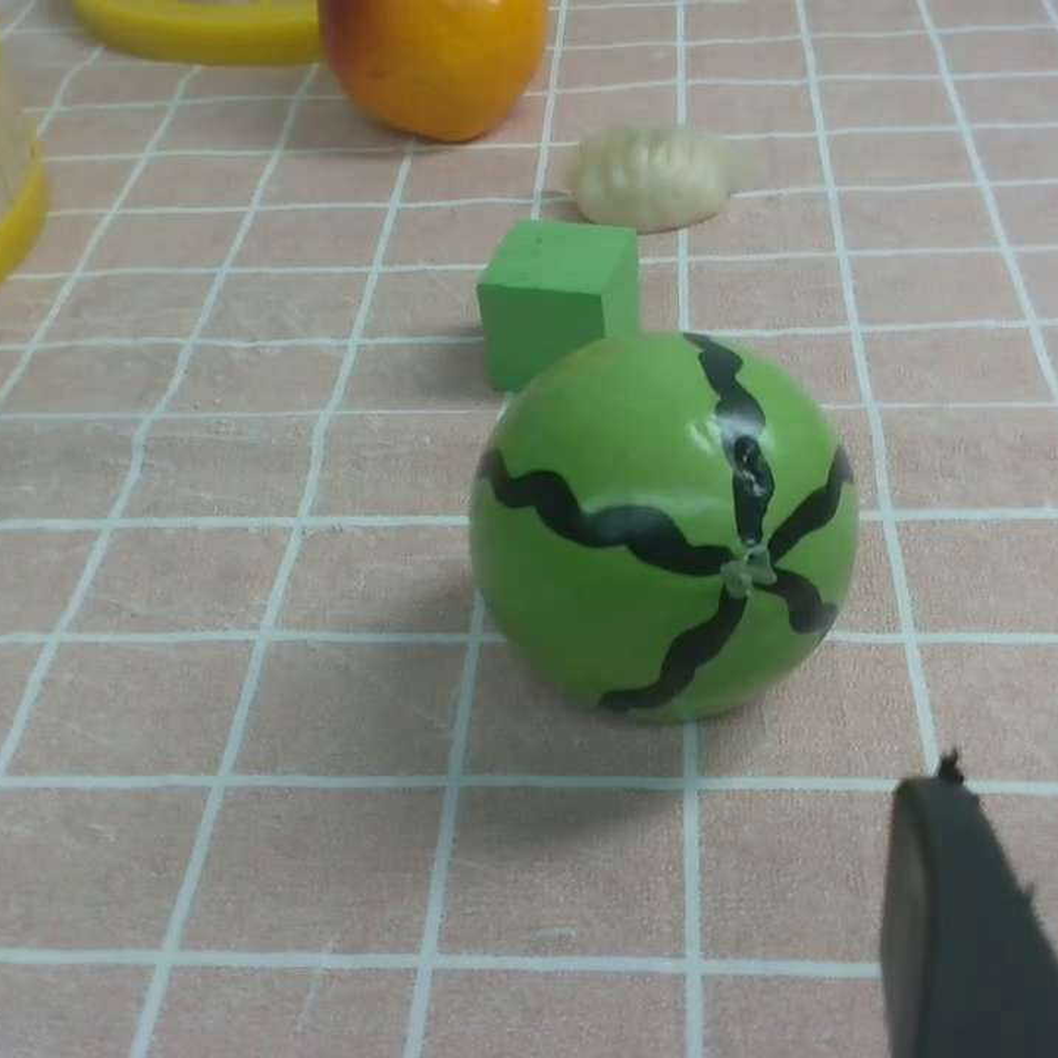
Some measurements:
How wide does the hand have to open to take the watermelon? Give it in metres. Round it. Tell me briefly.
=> The breadth of the watermelon is about 0.07 meters.
